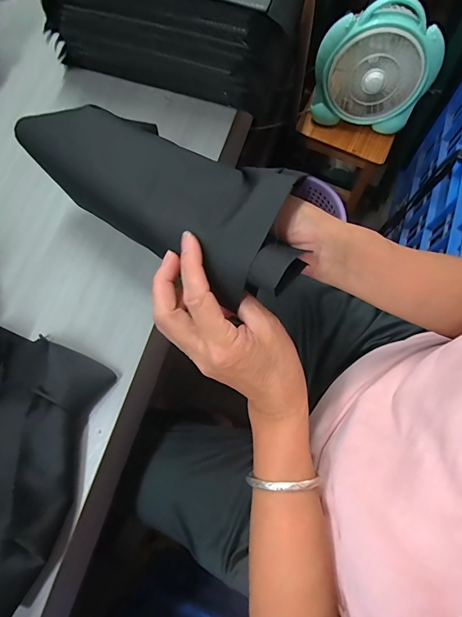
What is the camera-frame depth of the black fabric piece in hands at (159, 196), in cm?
33.3
